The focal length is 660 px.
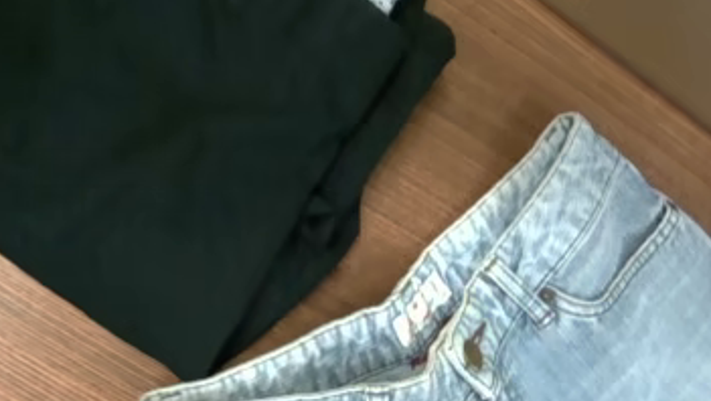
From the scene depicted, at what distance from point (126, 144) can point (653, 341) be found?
32.9 centimetres

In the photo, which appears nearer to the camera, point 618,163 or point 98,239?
point 98,239

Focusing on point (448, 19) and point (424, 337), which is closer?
point (424, 337)

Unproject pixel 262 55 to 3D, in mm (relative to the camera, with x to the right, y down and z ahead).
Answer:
(-49, -75, 341)

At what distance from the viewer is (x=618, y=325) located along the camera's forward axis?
0.407 metres

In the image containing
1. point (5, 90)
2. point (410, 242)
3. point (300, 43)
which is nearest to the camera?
point (5, 90)

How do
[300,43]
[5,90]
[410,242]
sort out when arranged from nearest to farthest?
1. [5,90]
2. [300,43]
3. [410,242]

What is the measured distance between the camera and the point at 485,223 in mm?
393

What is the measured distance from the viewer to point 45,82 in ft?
1.015

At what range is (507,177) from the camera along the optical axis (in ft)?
1.313

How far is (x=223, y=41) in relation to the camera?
13.34 inches

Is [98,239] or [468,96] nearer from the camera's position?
[98,239]

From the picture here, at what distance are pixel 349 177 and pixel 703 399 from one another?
10.73 inches

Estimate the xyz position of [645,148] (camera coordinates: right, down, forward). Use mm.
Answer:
(189, -34, 463)

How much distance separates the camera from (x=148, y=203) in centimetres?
31.3

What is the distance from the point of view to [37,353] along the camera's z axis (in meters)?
0.320

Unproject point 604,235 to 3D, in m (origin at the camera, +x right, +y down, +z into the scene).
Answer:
(0.143, 0.021, 0.402)

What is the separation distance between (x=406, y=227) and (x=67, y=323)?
0.199m

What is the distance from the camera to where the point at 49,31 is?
0.313m

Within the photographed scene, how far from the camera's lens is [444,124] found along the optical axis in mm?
415

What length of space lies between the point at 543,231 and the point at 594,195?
0.039 metres

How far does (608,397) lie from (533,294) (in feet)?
0.269

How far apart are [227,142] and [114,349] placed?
4.94 inches
